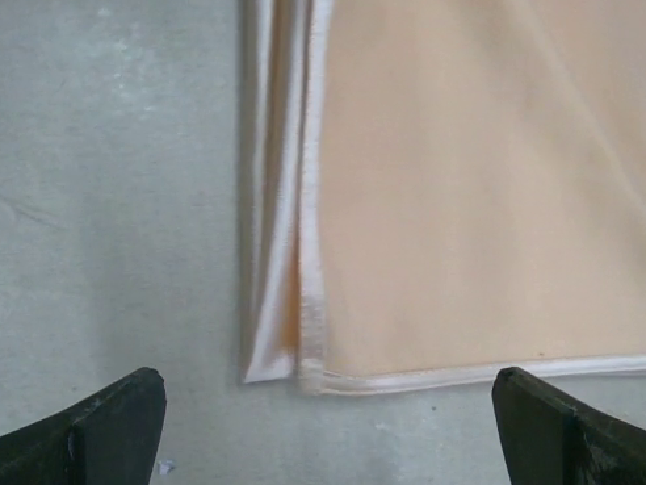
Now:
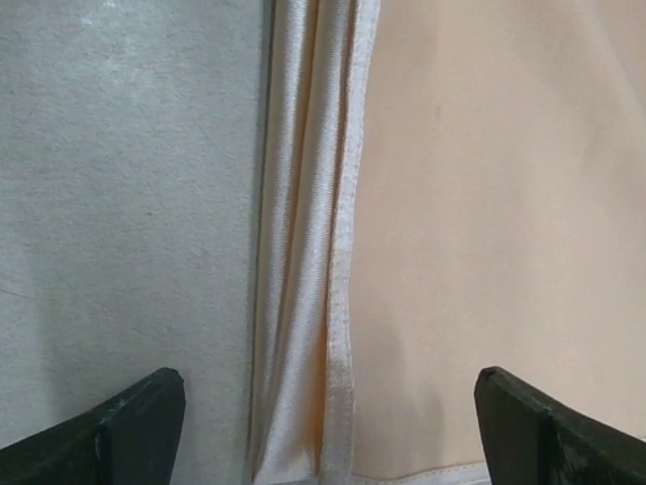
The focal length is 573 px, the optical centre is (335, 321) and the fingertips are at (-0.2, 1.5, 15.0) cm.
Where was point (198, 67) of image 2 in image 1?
[190, 45]
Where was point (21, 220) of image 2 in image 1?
[56, 167]
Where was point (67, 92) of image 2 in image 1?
[89, 67]
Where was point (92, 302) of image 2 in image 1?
[112, 233]
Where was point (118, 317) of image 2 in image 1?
[133, 245]
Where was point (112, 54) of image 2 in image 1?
[122, 37]
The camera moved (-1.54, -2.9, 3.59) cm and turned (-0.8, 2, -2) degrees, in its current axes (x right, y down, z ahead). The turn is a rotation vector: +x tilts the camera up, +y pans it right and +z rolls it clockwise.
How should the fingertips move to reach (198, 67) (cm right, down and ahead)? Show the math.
In image 1: (190, 45)
Lens distortion: small
Corrected for the turn = (190, 45) rotated by (0.8, -2, 2) degrees = (177, 27)
Parallax in y = 27 − 67 = -40 px
Pixels from centre = 27 − 321 = -294 px
Depth = (focal length × move down − pixels from centre × move ahead) / parallax = (573 × (-2.9) − (-294) × 3.59) / (-40) = (-1661.7 − (-1055.46)) / (-40) = -606.24 / (-40) = 15.2 cm
Right of the camera = (x − centre x) × depth / focal length = (198 − 335) × 15.2 / 573 = -3.6 cm
Down from the camera = (y − centre y) × depth / focal length = (67 − 321) × 15.2 / 573 = -6.7 cm
Offset = (right, down, depth) − fingertips = (-3.6, -6.7, 15.2) − (-0.2, 1.5, 15.0) = (-3.4, -8.2, 0.2) cm
Would closing now pinch that exact spot? no
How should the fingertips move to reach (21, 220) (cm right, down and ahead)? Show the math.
In image 1: (56, 167)
Lens distortion: small
Corrected for the turn = (56, 167) rotated by (0.8, -2, 2) degrees = (35, 145)
Parallax in y = 145 − 220 = -75 px
Pixels from centre = 145 − 321 = -176 px
Depth = (focal length × move down − pixels from centre × move ahead) / parallax = (573 × (-2.9) − (-176) × 3.59) / (-75) = (-1661.7 − (-631.84)) / (-75) = -1029.86 / (-75) = 13.7 cm
Right of the camera = (x − centre x) × depth / focal length = (21 − 335) × 13.7 / 573 = -7.5 cm
Down from the camera = (y − centre y) × depth / focal length = (220 − 321) × 13.7 / 573 = -2.4 cm
Offset = (right, down, depth) − fingertips = (-7.5, -2.4, 13.7) − (-0.2, 1.5, 15.0) = (-7.3, -3.9, -1.3) cm
Would closing now pinch that exact spot? no
